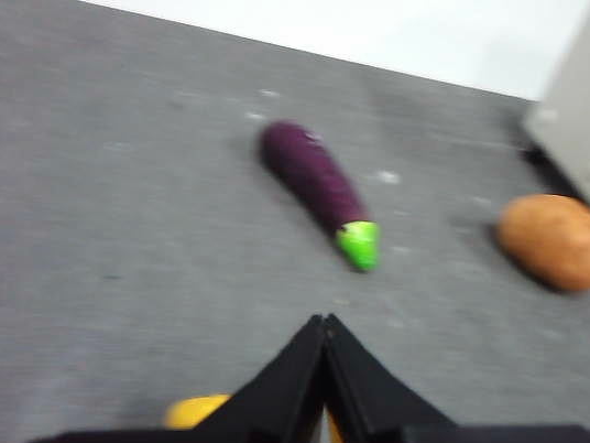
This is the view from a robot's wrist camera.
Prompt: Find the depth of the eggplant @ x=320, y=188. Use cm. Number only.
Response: 36.0

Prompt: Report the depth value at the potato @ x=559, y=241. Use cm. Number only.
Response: 35.0

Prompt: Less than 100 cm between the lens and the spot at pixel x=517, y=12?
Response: yes

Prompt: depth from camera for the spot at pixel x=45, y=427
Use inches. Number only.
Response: 8.3

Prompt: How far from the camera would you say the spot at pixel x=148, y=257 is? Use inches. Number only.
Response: 12.1

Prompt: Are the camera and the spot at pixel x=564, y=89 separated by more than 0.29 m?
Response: yes

